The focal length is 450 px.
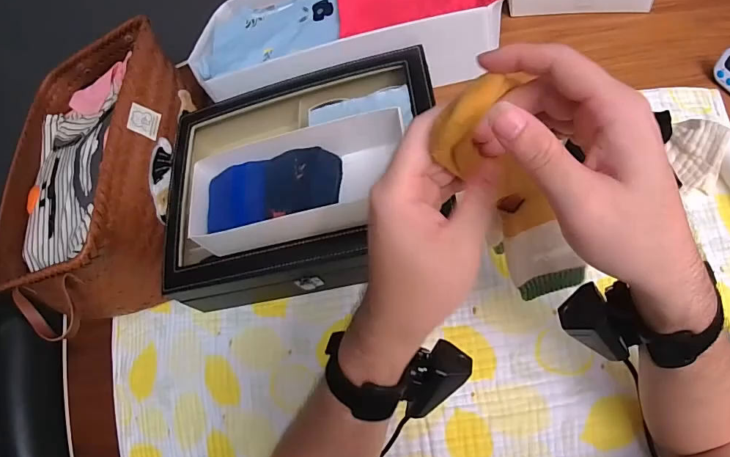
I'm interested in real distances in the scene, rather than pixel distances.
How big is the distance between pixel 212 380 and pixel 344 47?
0.426m

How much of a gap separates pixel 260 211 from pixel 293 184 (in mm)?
41

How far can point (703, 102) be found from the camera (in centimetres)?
45.1

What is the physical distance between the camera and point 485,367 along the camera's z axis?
421mm

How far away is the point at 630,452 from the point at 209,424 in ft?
1.526

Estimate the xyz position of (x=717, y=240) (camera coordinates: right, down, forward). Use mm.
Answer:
(387, 14, 390)

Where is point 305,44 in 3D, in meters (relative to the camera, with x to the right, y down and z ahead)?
(-0.088, -0.244, 0.569)

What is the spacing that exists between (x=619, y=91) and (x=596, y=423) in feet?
1.131

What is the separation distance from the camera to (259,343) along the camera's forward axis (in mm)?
499

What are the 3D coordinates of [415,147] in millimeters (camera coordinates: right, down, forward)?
(27, -44, 244)

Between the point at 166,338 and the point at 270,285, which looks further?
the point at 166,338

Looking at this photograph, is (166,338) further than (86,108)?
No

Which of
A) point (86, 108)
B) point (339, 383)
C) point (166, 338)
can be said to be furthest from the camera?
point (86, 108)

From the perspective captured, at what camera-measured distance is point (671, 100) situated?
0.466 meters

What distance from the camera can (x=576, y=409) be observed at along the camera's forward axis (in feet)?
1.251

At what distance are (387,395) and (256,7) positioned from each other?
581mm

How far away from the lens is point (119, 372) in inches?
21.16

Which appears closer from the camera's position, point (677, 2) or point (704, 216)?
point (704, 216)

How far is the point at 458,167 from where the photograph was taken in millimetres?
256

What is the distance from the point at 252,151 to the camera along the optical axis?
45.0 cm

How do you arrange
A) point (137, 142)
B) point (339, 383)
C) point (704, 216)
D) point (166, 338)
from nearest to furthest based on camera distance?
point (339, 383)
point (704, 216)
point (137, 142)
point (166, 338)

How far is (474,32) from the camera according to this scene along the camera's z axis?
0.485 m

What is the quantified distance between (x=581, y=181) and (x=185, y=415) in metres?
0.513
